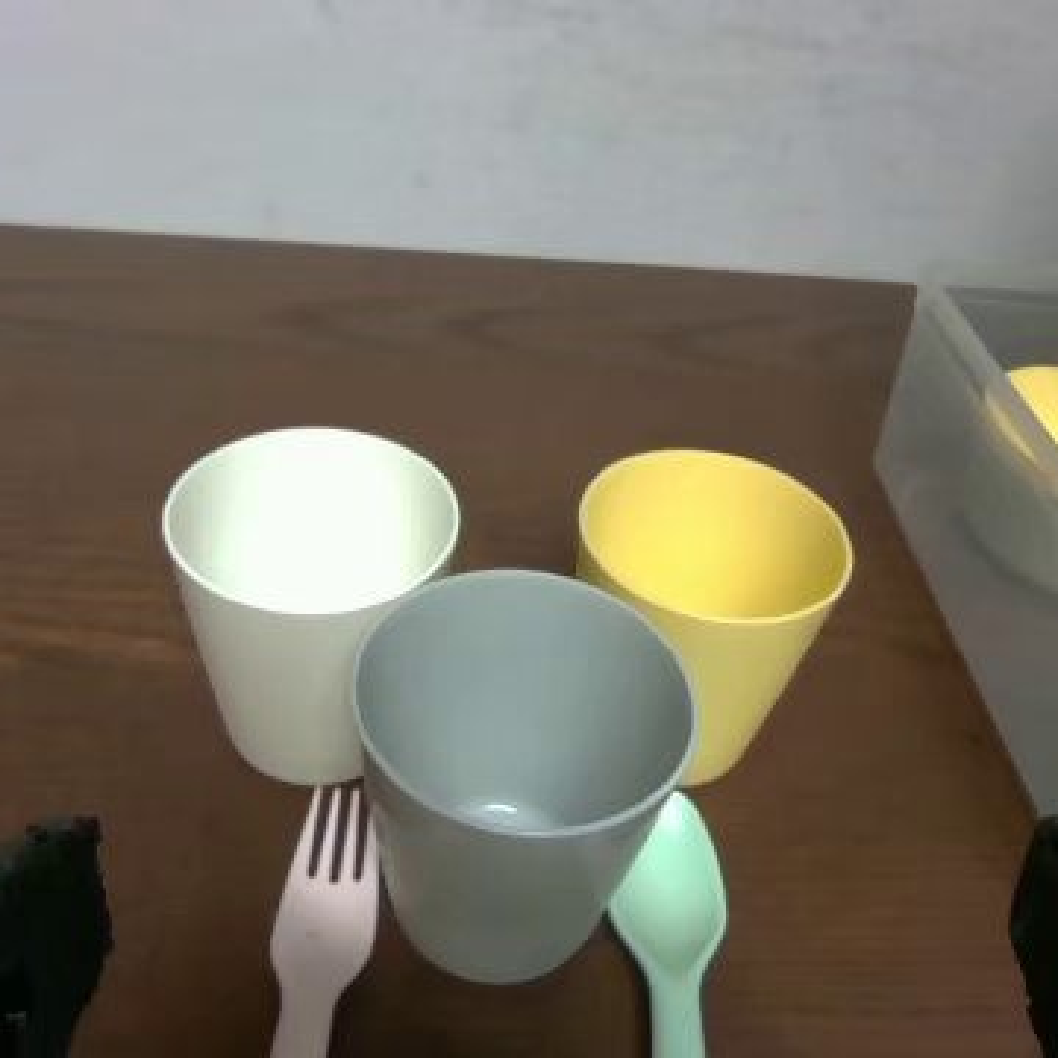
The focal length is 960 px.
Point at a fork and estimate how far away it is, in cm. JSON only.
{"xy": [327, 900], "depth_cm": 25.2}
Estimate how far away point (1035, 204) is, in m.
0.61
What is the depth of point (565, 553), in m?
0.38
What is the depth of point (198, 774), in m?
0.28
